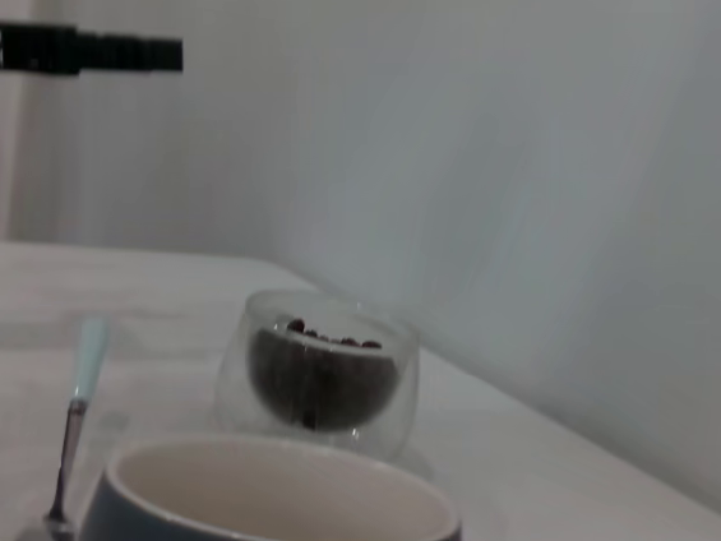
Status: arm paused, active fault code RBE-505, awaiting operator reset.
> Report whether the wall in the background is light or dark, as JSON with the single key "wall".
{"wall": "light"}
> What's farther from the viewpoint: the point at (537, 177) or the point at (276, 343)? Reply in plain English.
Of the point at (537, 177) and the point at (276, 343), the more distant from the viewpoint is the point at (537, 177).
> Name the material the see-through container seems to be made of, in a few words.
Clear glass
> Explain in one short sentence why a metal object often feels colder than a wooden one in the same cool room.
Metal conducts heat away from your skin faster than wood does.
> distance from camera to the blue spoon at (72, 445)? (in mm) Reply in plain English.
The scene depth at the blue spoon at (72, 445) is 326 millimeters.
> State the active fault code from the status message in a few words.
Fault code RBE-505
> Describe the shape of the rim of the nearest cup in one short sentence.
The rim is round.
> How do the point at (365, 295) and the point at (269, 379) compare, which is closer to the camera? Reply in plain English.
Comparing the point at (365, 295) and the point at (269, 379), the smaller distance from the camera belongs to the point at (269, 379).
